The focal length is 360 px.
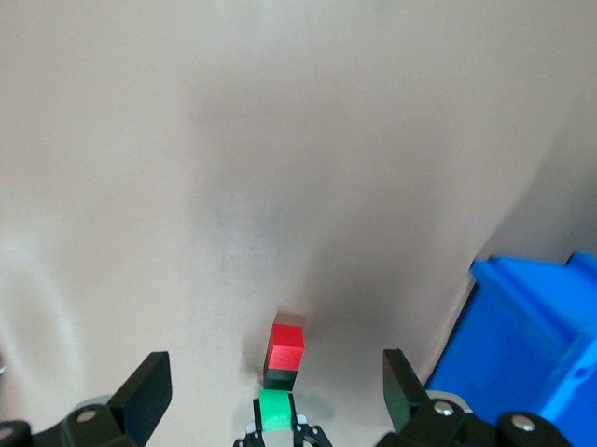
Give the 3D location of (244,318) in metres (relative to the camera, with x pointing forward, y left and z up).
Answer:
(0.429, 0.067, -0.111)

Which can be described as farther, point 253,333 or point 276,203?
point 253,333

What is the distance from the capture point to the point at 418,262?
41.0 centimetres

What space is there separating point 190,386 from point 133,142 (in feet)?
1.064

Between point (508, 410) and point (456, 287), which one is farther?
point (456, 287)

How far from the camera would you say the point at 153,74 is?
0.301 meters

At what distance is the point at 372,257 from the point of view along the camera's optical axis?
0.403 metres

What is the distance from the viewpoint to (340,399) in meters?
0.510

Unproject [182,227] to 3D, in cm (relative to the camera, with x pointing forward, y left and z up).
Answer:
(36.8, 12.1, -0.3)

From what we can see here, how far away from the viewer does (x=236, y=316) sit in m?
0.427

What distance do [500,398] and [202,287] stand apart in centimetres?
33.3

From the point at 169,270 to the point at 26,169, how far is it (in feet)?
0.526

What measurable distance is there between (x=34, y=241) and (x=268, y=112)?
270mm

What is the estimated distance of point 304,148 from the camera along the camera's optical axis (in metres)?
0.340

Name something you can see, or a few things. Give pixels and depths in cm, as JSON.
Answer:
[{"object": "red cube", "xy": [287, 345], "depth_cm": 40.7}]

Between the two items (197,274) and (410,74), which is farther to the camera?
(197,274)

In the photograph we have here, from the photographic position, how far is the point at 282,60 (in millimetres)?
303

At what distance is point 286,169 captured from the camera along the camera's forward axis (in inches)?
13.71
